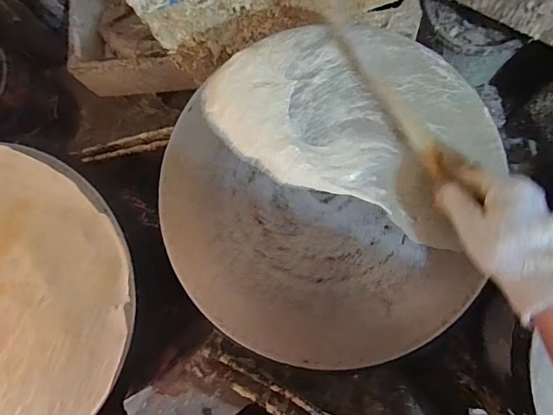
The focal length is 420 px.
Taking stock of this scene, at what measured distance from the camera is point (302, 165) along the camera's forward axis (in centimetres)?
45.5

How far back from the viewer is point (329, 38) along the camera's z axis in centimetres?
49.4

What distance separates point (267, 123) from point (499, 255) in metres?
0.267

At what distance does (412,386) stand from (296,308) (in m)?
0.730

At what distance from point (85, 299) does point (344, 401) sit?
376 mm

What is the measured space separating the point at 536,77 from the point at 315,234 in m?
1.117

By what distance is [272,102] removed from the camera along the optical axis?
476 mm

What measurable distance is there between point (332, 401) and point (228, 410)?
831 mm

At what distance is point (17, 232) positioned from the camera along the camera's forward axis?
522 mm

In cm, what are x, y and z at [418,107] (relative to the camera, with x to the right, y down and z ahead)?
(15.6, -10.9, 45.7)

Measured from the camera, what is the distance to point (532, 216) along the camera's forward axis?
1.090 feet

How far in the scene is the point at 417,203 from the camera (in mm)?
447

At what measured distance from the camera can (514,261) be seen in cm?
32.5

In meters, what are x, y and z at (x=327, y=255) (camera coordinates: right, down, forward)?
(0.056, 0.051, 0.452)

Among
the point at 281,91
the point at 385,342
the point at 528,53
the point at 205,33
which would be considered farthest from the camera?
the point at 528,53

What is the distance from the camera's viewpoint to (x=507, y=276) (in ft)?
1.087

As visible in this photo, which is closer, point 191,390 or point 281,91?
point 281,91

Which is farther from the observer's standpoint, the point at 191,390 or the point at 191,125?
the point at 191,390

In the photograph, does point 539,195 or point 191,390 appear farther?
point 191,390

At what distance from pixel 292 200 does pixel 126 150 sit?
372 millimetres

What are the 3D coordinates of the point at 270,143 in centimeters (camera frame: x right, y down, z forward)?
(-0.5, -7.0, 47.1)

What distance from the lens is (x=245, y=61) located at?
49.1cm

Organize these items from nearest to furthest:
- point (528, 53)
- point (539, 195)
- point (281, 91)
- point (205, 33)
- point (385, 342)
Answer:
point (539, 195), point (385, 342), point (281, 91), point (205, 33), point (528, 53)
